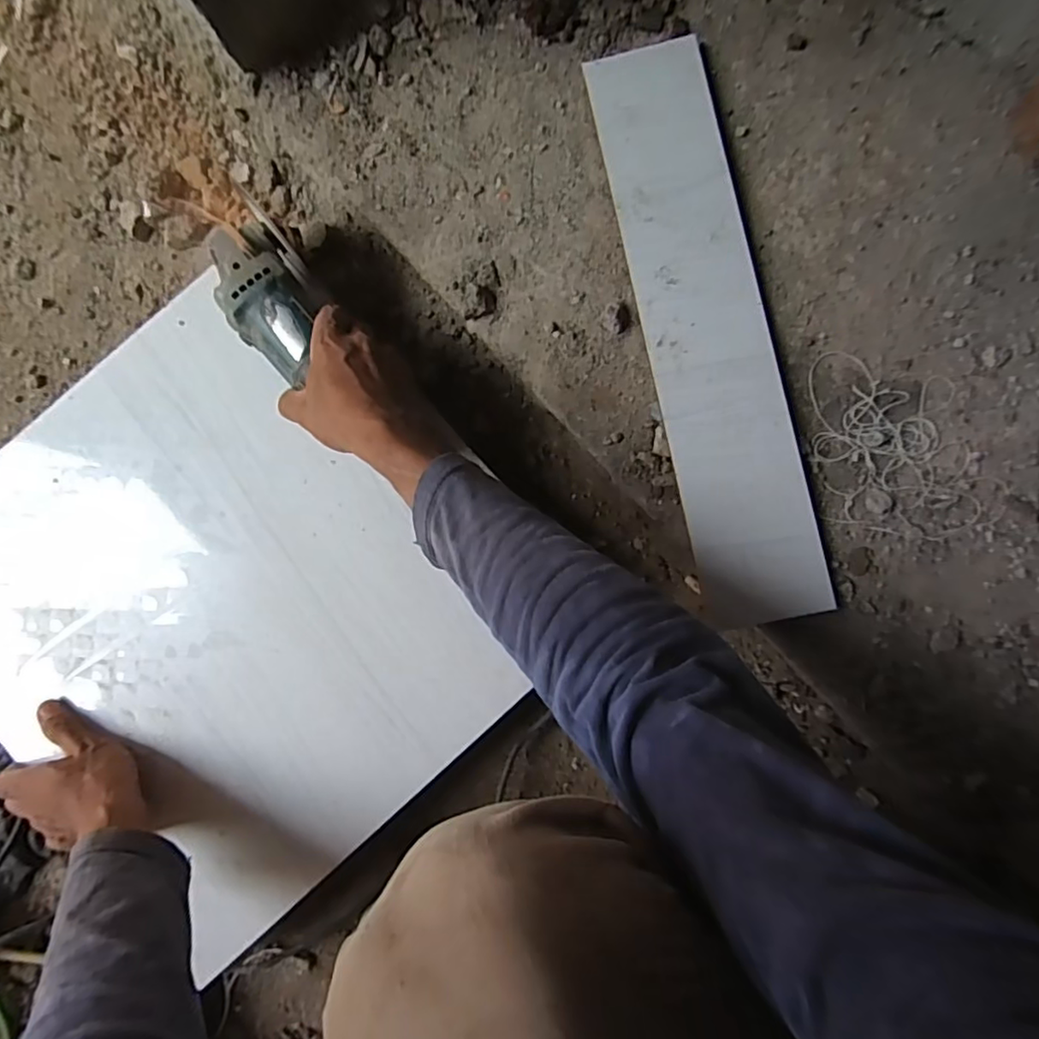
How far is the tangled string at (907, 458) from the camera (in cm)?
47.7
